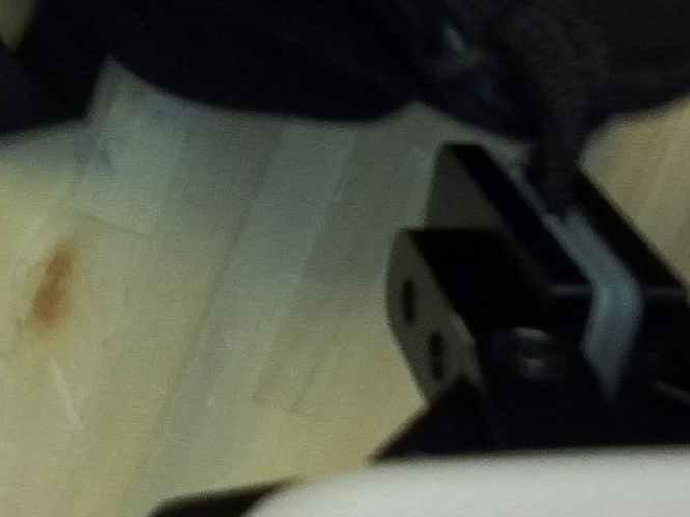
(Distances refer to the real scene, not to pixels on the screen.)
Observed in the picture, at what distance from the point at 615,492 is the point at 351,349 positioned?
259mm

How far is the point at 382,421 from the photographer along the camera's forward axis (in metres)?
0.37

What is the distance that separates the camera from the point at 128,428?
0.30 meters

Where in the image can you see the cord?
(558, 75)

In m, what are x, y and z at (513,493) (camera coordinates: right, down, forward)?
(0.013, 0.019, 0.095)

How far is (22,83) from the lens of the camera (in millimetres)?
243

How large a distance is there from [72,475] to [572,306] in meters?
0.19

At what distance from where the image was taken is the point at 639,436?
132mm

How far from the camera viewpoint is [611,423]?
12.4cm

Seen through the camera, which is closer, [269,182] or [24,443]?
[24,443]

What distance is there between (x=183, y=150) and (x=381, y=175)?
7.3cm

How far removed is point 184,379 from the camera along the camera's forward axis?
1.023 ft

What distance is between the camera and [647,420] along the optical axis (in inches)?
5.30

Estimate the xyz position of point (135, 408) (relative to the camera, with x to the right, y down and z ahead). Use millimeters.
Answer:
(-58, 42, 303)

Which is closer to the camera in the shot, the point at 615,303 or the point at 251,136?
the point at 615,303

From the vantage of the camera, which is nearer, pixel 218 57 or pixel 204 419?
pixel 218 57

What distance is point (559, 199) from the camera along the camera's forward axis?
0.516 ft

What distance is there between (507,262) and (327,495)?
62 mm
